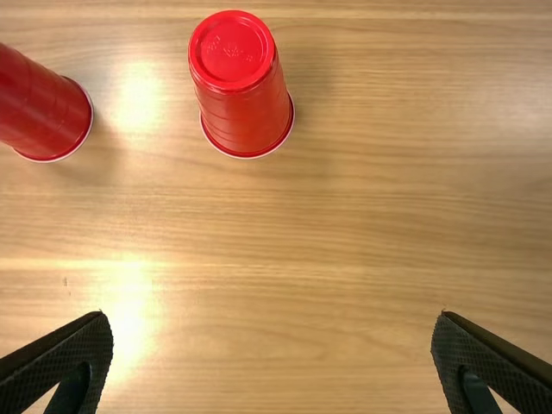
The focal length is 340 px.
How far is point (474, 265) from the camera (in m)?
0.322
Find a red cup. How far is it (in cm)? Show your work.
Pixel: (246, 103)
Endpoints: (197, 97), (282, 71)
Size in pixels = sqrt((282 - 197)^2 + (97 - 71)^2) = 89 px
Physical size ≈ 6.9 cm
Distance from the camera = focal length * physical size / size in pixels = 340 * 6.9 / 89 = 26.4 cm
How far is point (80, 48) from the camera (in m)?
0.359
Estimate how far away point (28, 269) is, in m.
0.332
